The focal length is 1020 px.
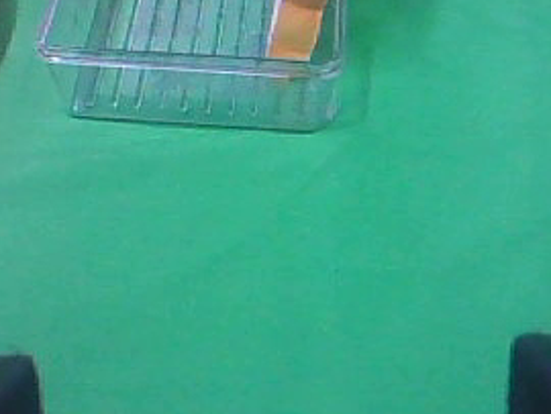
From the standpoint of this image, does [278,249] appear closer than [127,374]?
No

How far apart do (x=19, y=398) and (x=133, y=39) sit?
1.323 ft

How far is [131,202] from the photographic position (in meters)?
0.436

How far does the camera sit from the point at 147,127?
1.516 ft

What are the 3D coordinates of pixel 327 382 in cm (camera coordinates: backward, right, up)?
(-38.7, 1.9, -6.6)

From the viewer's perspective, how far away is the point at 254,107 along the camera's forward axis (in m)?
0.454

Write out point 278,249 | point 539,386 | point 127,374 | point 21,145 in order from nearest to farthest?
point 539,386, point 127,374, point 278,249, point 21,145

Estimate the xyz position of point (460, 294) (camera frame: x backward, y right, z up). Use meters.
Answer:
(-0.411, 0.074, -0.035)

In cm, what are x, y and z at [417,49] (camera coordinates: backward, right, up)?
(-49.3, 6.9, 7.6)

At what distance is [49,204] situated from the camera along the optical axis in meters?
0.435

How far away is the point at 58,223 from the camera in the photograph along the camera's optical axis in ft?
1.409

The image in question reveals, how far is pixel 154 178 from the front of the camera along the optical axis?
44.4 cm

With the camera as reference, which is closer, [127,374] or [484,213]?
[127,374]

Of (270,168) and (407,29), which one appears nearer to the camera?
(270,168)

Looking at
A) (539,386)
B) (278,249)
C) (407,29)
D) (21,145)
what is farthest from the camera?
(407,29)

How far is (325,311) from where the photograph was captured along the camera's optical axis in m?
0.406

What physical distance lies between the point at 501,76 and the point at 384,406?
18.2cm

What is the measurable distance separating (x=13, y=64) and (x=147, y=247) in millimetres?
128

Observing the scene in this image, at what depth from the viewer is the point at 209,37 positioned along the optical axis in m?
0.495

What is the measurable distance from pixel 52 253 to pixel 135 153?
61 millimetres

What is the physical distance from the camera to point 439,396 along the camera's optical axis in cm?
38.5

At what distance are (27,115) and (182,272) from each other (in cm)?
11.4

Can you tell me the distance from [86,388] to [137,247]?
6.5 cm
